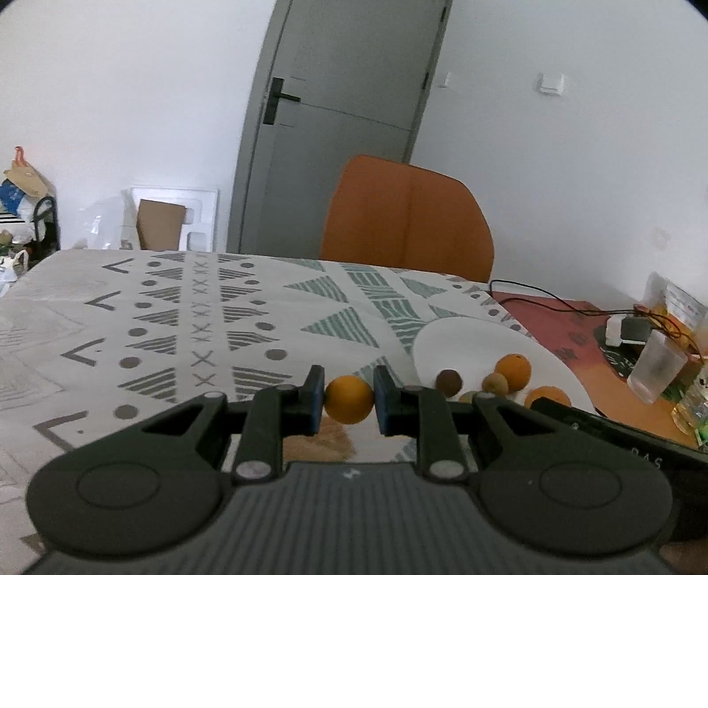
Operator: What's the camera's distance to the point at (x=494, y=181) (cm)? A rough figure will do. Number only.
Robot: 113
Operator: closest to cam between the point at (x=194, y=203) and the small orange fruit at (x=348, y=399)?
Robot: small orange fruit at (x=348, y=399)
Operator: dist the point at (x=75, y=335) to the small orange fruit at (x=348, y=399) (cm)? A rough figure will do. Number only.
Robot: 27
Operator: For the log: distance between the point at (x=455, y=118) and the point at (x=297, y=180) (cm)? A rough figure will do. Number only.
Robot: 84
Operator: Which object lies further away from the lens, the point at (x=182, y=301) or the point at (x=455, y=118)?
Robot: point at (x=455, y=118)
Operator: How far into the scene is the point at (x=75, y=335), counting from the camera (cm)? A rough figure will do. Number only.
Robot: 22
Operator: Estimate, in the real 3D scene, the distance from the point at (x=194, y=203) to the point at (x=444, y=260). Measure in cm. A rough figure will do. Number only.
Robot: 123
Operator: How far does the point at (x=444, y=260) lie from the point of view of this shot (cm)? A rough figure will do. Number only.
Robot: 83
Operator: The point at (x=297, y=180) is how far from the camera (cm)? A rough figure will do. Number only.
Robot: 157
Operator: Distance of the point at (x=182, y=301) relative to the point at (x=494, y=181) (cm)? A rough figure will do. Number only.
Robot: 118
